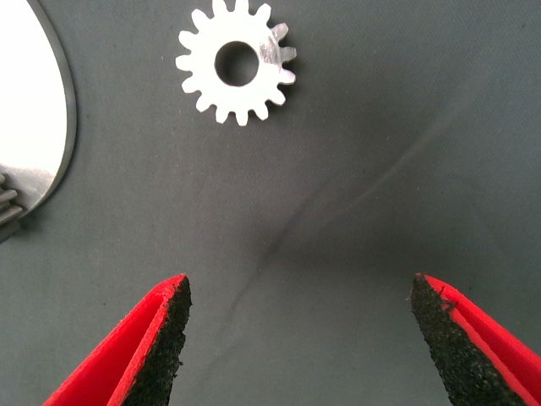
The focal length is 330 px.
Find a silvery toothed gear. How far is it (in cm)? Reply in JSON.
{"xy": [235, 25], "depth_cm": 10.6}
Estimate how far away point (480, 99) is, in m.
0.14
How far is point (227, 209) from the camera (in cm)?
15.6
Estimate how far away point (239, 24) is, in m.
0.11
